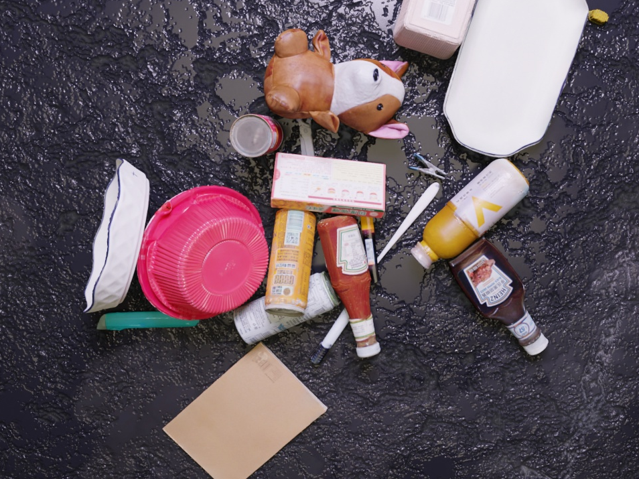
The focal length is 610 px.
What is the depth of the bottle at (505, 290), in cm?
91.4
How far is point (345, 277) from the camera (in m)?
0.853
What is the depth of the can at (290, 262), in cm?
85.7
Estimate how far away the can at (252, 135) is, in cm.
81.7
